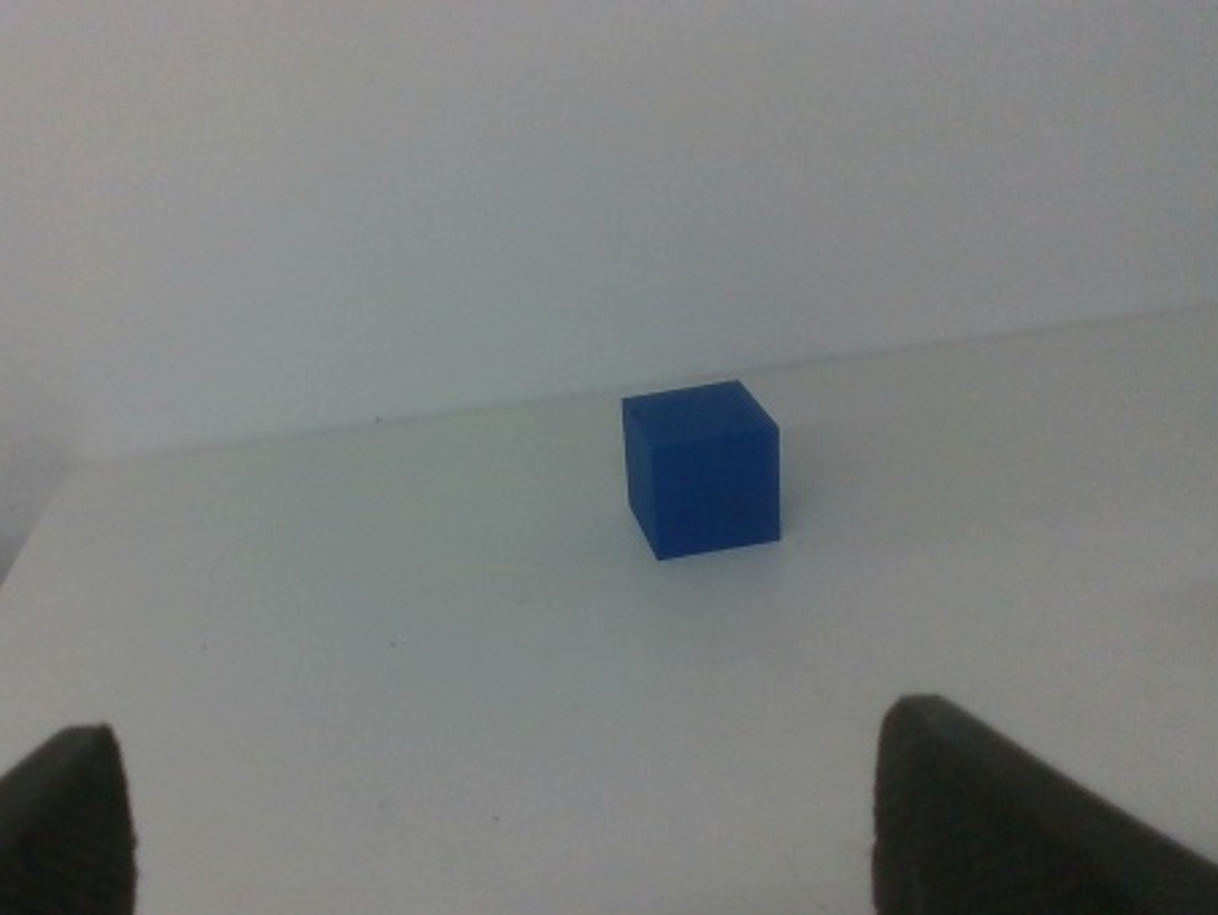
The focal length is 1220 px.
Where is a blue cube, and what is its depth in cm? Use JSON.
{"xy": [699, 431], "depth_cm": 47.2}
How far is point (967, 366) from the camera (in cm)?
62.1
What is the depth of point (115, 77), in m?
0.57
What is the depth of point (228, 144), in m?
0.59
